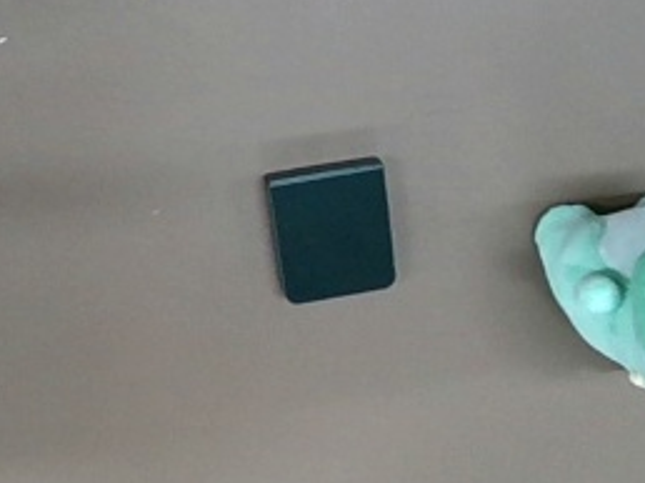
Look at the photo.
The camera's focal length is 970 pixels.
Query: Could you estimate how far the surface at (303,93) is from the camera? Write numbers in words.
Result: Twenty-three inches
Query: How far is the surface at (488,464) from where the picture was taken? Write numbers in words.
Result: Twenty-seven inches
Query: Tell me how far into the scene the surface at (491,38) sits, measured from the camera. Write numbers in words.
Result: Twenty-three inches
